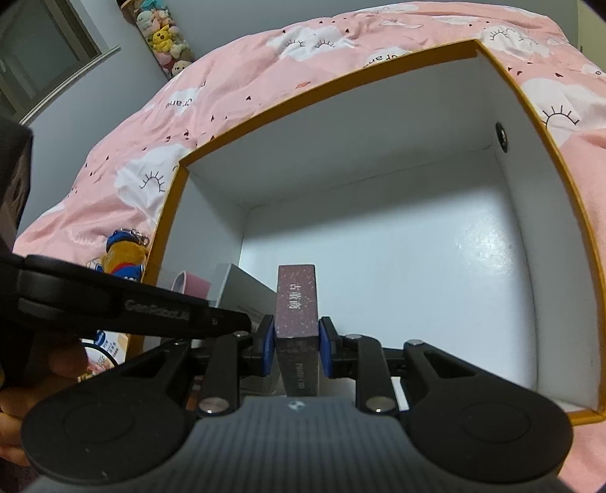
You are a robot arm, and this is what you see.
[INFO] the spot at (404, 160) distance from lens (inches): 9.6
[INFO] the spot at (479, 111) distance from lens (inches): 6.8
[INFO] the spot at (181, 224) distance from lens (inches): 10.5
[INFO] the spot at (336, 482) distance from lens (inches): 1.4
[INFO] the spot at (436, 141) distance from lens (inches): 8.4
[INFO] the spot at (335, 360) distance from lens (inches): 3.6
